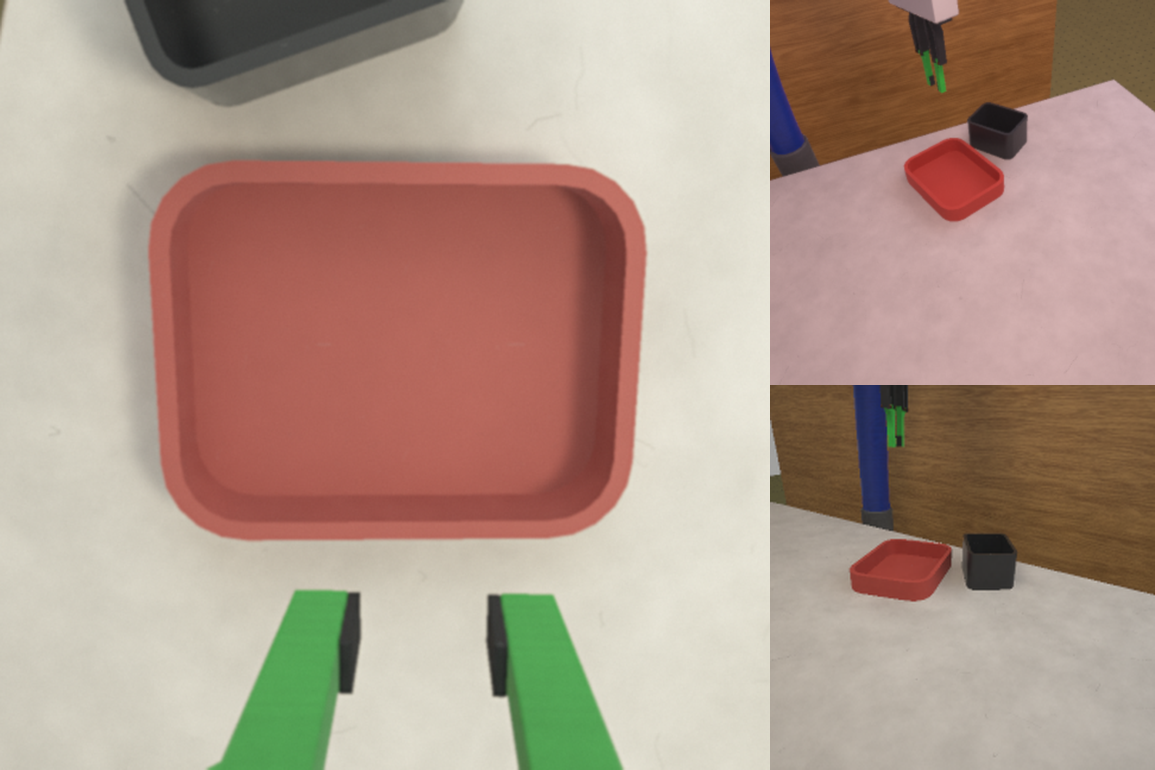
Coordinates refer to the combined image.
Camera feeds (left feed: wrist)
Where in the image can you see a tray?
(396, 349)

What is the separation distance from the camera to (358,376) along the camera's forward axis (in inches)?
14.42

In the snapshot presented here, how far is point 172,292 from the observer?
1.075 feet

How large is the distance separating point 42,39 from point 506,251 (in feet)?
0.65

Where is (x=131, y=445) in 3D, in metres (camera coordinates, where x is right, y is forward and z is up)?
(-0.108, 0.375, -0.026)

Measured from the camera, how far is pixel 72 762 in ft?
1.34

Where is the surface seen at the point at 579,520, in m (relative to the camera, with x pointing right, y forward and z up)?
(0.078, 0.348, -0.055)

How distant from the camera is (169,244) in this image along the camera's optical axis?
32.4cm

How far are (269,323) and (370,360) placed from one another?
0.04 metres

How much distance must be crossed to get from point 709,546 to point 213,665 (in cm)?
23.0

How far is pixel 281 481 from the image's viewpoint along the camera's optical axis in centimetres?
37.6

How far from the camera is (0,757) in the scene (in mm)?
408

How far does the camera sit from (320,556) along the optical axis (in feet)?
1.27

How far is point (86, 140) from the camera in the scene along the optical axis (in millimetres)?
348

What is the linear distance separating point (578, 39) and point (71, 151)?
0.671 feet
